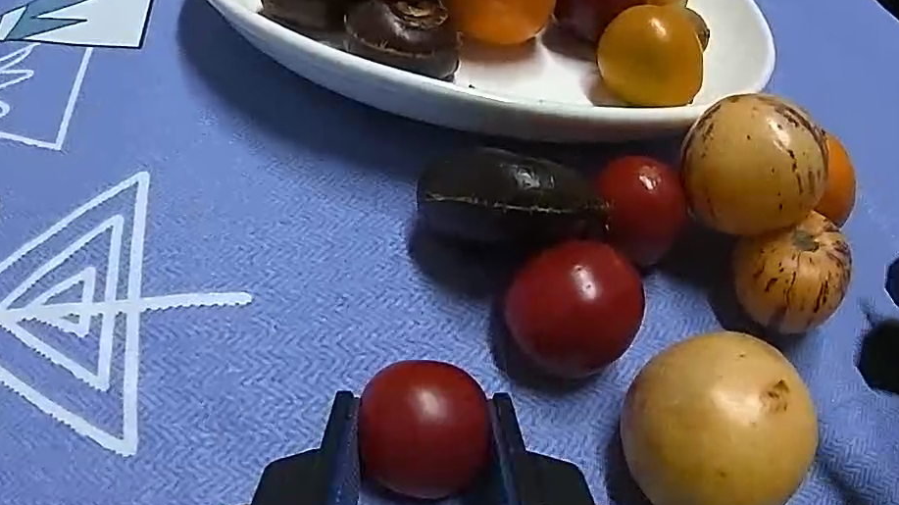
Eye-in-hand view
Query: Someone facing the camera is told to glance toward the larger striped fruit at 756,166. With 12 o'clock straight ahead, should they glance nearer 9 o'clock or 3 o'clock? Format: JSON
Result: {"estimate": "9 o'clock"}
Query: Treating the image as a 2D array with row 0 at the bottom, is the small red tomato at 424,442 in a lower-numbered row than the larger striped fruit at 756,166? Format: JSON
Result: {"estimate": "yes"}
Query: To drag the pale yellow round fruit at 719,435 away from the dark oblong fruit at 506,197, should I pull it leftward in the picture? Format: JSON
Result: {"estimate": "no"}
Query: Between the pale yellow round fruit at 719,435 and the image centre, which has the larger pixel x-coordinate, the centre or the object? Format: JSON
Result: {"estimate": "the object"}
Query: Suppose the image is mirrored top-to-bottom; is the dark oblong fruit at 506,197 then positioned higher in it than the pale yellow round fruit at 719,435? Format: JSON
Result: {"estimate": "no"}
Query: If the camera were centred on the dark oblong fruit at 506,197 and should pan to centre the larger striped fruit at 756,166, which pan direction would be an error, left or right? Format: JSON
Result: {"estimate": "left"}
